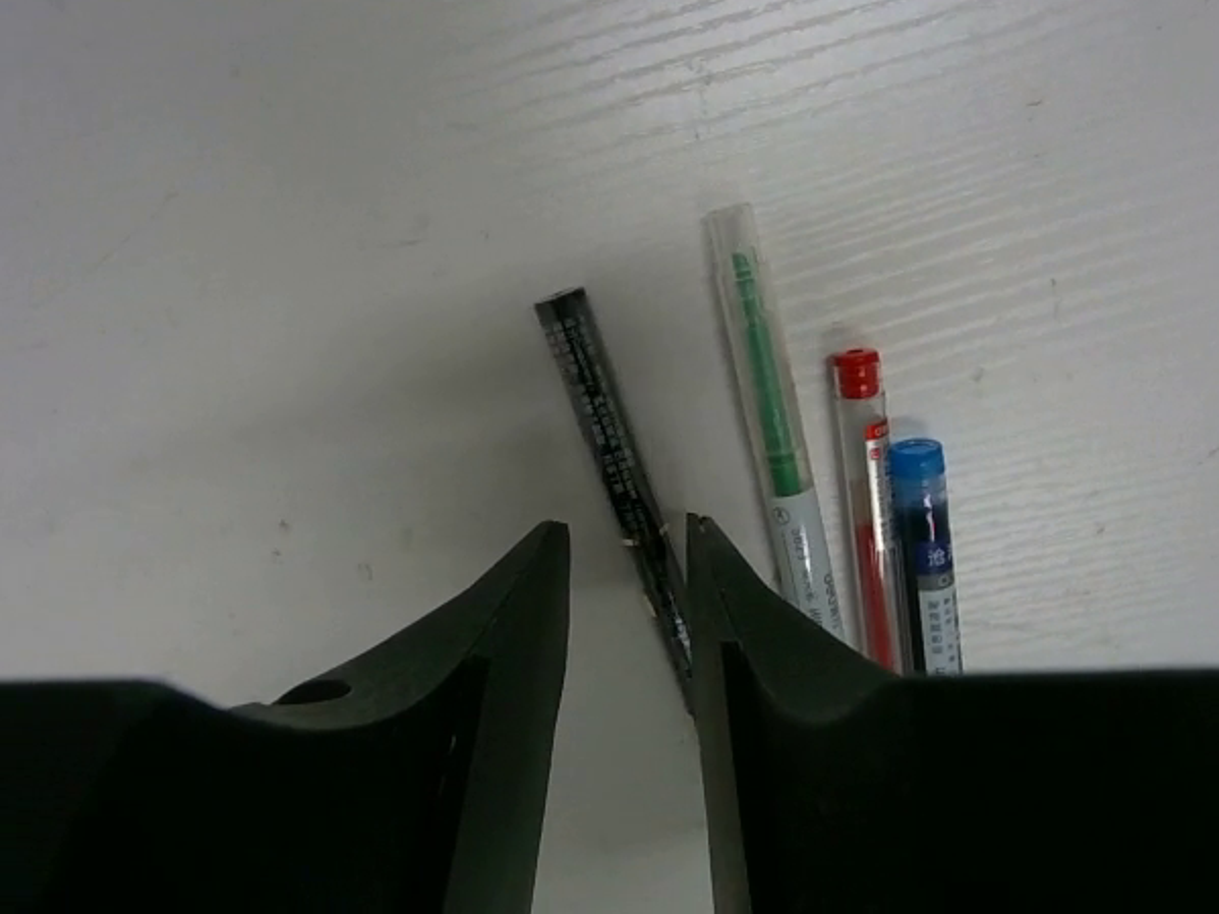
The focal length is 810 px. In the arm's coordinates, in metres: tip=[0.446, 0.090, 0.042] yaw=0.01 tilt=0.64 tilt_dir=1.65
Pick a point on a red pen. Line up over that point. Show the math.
Red pen: at (857, 369)
Where the gripper would land: (631, 515)
Gap right in the picture ≈ 0.042 m
Gap up in the picture ≈ 0.031 m
Picture right, in the arm's axes = (cos(yaw), sin(yaw)) = (cos(0.01), sin(0.01)) = (1.000, 0.010)
Picture up, in the arm's axes = (-sin(yaw), cos(yaw)) = (-0.010, 1.000)
Move = gap right · picture right + gap up · picture up = 0.042 · (1.000, 0.010) + 0.031 · (-0.010, 1.000) = (0.042, 0.031) m
Goal = tip + move = (0.446, 0.090) + (0.042, 0.031) = (0.488, 0.121) m
Length of the move = √(0.042² + 0.031²) = 0.052 m
Lined up to begin with (within 0.02 m)? 0.052 ≥ 0.02, so no
